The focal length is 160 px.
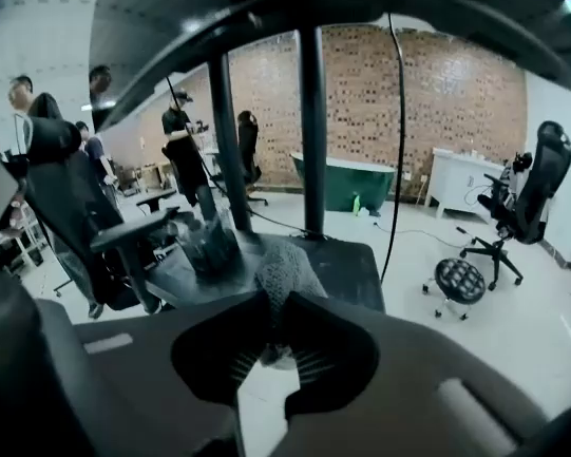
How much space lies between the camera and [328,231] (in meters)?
1.590

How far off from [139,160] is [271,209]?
5447 millimetres

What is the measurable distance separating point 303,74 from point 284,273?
0.316 m

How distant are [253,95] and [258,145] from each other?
2.743 feet

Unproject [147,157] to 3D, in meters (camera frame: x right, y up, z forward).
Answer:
(-4.352, 2.142, 3.745)

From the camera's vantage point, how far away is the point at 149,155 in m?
3.662

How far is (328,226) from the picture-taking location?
1.675 meters

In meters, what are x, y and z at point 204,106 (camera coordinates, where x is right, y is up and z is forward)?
(-1.595, 2.379, 2.396)

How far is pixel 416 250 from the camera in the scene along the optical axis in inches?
47.57

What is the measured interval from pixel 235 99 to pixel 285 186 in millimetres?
1769

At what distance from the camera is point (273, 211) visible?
211.1cm

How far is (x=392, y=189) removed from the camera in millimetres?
2081

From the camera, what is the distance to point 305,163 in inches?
11.92

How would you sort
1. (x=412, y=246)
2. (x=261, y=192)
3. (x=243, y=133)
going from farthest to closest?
(x=261, y=192) → (x=243, y=133) → (x=412, y=246)

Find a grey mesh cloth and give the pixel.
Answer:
(285,270)

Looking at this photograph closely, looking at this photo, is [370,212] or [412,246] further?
[370,212]

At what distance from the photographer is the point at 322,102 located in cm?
23.1

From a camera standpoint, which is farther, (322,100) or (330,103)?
(330,103)
